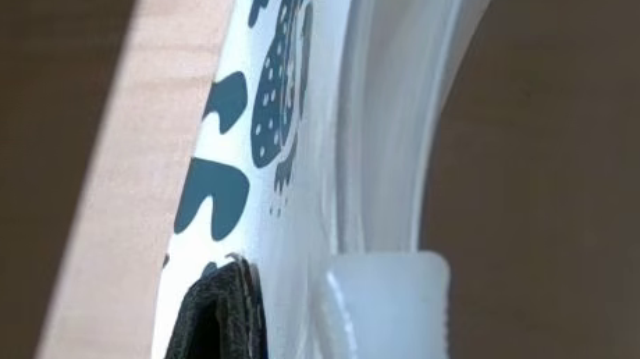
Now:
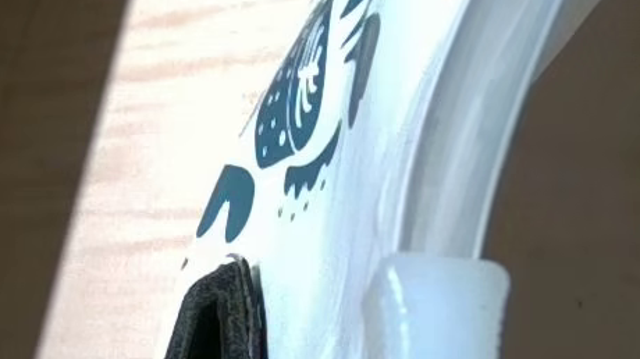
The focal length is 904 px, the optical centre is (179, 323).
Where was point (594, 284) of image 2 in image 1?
out of view
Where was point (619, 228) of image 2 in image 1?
out of view
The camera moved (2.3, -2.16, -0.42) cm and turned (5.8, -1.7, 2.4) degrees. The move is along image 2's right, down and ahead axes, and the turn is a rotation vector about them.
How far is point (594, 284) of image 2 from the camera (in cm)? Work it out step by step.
In image 1: out of view, so can't triangulate
Depth: about 21.3 cm
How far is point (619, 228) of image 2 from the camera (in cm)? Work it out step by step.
In image 1: out of view, so can't triangulate
Depth: about 21.3 cm
